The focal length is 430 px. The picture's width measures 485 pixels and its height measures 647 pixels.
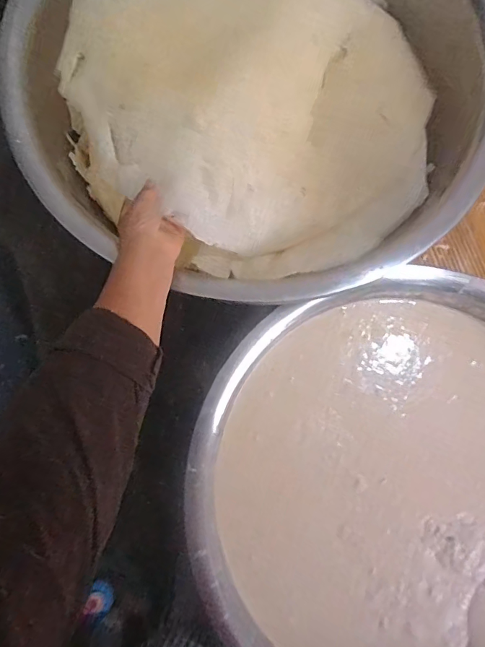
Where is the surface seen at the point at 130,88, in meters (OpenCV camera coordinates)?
(-0.136, -0.287, 0.502)

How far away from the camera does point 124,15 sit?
50.7cm

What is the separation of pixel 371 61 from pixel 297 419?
556 mm

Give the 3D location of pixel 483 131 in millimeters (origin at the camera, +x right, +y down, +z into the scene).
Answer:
(318, -254, 550)

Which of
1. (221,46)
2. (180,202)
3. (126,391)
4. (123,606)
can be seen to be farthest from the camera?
(123,606)

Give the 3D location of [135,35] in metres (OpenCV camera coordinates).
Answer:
(-0.132, -0.354, 0.501)

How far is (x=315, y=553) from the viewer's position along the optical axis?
0.57m

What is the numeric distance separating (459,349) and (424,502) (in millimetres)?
209

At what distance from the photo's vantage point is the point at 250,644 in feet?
1.70

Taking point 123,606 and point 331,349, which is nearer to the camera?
point 331,349

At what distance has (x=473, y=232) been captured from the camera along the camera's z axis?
734 millimetres

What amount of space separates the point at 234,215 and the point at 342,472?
1.189ft

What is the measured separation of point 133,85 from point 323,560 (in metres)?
0.64

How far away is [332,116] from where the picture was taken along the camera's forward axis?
627mm

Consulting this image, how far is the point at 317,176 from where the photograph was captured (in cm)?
62.1

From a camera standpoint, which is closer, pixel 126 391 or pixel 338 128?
pixel 126 391

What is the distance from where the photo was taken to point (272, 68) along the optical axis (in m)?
0.58

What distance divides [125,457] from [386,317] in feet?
1.38

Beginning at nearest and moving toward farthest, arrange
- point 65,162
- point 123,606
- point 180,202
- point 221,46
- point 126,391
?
point 126,391, point 180,202, point 221,46, point 65,162, point 123,606

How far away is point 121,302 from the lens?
0.38 m

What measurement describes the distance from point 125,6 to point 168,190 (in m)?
0.26

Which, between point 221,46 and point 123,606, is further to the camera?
point 123,606

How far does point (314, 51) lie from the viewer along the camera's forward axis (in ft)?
2.03
